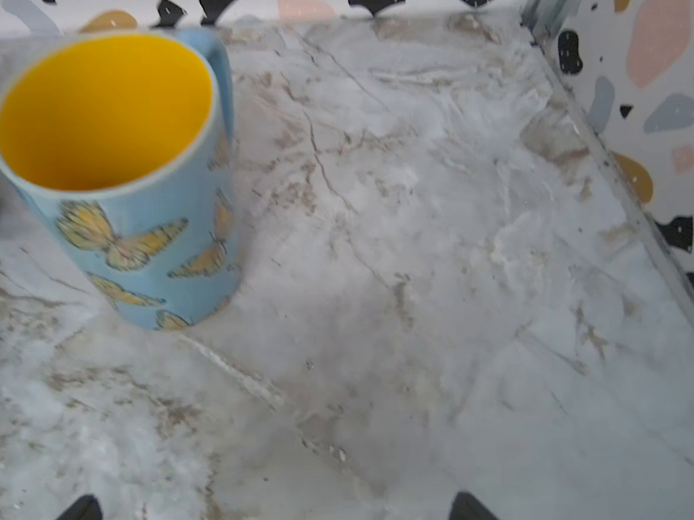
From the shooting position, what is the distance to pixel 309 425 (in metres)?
0.203

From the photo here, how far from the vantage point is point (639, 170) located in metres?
0.383

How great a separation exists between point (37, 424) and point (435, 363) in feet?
0.704

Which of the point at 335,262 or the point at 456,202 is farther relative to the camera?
the point at 456,202

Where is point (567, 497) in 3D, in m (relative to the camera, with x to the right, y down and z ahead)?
(0.104, 0.107, 0.208)

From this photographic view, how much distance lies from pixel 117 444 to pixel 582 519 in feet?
0.744

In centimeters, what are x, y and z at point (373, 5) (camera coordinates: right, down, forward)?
(2.1, -23.2, 42.2)

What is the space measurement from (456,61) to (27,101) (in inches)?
13.01

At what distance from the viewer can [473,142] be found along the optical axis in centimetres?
32.6

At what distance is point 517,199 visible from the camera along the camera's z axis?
30.3 cm

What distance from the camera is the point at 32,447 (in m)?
0.173

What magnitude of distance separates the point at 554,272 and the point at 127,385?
26.2 centimetres

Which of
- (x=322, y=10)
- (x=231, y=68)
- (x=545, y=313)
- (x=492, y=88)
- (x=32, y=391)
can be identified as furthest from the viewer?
(x=322, y=10)

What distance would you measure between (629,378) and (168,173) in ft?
0.843

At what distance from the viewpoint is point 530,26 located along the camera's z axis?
17.92 inches

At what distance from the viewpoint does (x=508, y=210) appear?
0.973 feet

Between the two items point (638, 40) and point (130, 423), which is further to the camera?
point (638, 40)

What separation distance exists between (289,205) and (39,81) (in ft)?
0.507

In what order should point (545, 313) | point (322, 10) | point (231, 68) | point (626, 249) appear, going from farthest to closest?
point (322, 10) > point (231, 68) > point (626, 249) > point (545, 313)

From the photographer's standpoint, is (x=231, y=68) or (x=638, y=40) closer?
(x=231, y=68)

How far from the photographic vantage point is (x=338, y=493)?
0.190m

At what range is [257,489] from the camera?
0.184 m

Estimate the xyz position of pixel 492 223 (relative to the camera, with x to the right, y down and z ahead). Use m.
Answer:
(0.092, -0.022, 0.289)
